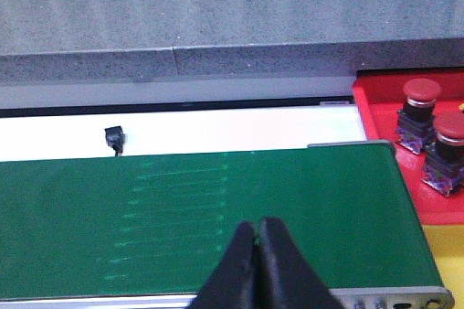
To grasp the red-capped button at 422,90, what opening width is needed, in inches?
1.5
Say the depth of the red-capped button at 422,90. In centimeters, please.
46.2
